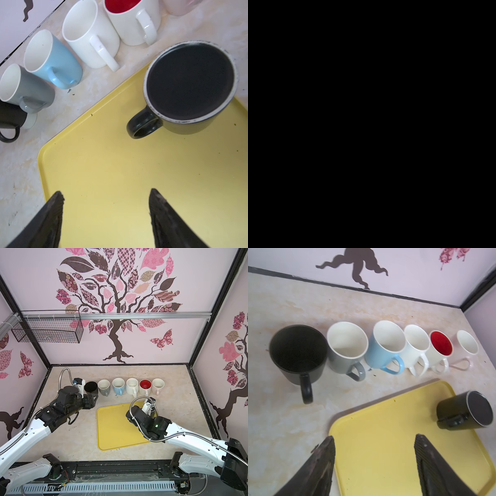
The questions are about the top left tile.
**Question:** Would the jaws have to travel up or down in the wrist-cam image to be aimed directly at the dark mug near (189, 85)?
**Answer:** Up

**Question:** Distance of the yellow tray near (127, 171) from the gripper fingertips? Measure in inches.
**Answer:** 6.2 in

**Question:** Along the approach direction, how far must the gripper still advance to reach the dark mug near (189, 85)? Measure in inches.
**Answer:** 2.9 in

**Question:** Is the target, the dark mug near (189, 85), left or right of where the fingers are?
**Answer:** Right

